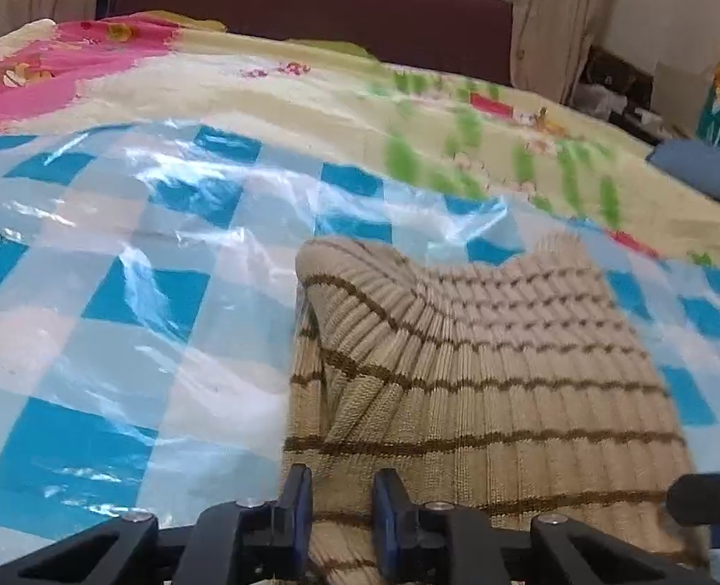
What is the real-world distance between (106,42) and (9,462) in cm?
101.7

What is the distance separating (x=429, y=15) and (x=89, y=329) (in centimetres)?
193.6

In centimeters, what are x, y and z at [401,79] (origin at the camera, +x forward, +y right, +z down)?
(92.1, 7.8, -39.7)

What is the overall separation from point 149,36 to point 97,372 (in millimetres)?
988

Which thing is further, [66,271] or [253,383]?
[66,271]

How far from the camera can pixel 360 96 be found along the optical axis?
0.611 m

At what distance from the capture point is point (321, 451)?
0.165m

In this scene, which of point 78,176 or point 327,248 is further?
point 78,176

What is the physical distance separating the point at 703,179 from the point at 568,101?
113.0cm

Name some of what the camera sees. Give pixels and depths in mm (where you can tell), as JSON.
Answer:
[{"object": "blue-and-white checked plastic sheet", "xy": [87, 306], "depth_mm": 226}, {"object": "floral bedspread", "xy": [298, 87]}]

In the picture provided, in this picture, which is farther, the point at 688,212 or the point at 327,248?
the point at 688,212

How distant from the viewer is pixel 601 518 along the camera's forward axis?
0.149 metres

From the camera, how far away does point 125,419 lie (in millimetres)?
177

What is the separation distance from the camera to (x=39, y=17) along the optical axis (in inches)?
60.82

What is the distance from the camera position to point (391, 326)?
20.1cm

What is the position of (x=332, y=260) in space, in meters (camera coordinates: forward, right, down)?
(0.227, -0.012, -0.014)

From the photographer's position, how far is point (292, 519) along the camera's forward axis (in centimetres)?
10.0

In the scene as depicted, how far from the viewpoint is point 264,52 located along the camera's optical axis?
938 millimetres
